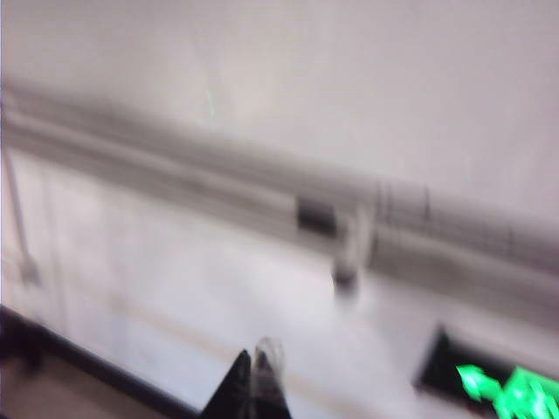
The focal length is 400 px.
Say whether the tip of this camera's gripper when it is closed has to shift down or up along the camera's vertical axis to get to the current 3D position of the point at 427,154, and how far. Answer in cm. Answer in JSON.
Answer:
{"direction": "up", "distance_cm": 7.9}

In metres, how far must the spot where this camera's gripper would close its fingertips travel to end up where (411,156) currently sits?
0.253

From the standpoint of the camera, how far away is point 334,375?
84.7cm

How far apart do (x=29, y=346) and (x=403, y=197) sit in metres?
1.453

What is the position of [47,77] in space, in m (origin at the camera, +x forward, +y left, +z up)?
(0.428, 0.254, 0.141)

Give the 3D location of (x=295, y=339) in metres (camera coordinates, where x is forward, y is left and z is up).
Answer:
(0.850, -0.024, -0.280)

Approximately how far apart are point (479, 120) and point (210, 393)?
3.286 feet

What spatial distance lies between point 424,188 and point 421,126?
5.0cm

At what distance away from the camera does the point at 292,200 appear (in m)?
0.362

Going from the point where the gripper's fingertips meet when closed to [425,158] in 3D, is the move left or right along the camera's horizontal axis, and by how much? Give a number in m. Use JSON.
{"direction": "right", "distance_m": 0.118}

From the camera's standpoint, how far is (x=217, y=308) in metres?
0.909

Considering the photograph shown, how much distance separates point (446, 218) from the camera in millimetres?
318

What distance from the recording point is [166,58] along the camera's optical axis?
14.17 inches

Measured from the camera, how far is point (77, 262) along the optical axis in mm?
1031

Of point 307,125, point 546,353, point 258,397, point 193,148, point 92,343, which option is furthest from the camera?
point 92,343

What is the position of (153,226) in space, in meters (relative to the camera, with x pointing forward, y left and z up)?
(0.884, 0.292, -0.041)

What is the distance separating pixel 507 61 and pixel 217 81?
224mm

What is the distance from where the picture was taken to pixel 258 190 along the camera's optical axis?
372mm

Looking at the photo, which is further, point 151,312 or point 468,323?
point 151,312

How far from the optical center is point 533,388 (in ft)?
2.225

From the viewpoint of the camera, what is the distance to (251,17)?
314mm

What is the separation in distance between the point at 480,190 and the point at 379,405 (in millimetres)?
680

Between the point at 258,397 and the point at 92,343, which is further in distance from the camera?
the point at 92,343

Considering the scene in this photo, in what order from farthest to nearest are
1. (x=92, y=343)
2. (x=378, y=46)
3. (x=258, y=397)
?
(x=92, y=343)
(x=378, y=46)
(x=258, y=397)

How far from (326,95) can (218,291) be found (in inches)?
25.94

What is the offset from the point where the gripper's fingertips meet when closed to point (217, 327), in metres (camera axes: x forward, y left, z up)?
(0.839, 0.148, -0.244)

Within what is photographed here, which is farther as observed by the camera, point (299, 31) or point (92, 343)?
point (92, 343)
